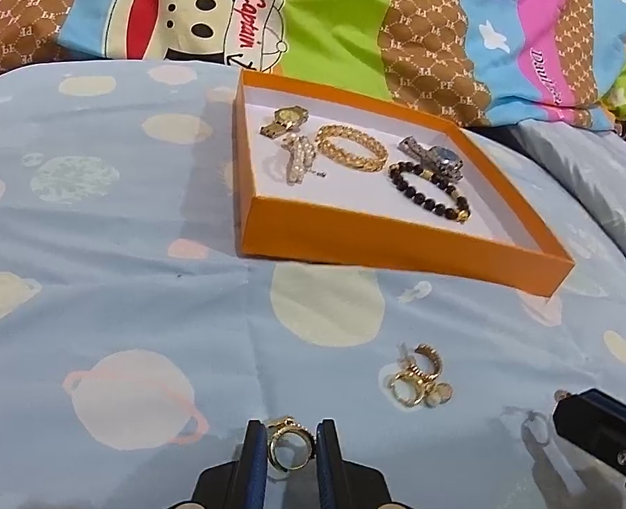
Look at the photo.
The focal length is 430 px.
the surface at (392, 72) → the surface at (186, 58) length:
10.4 inches
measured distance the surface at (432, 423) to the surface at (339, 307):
2.6 inches
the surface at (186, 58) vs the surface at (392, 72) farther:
the surface at (392, 72)
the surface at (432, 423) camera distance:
6.2 inches
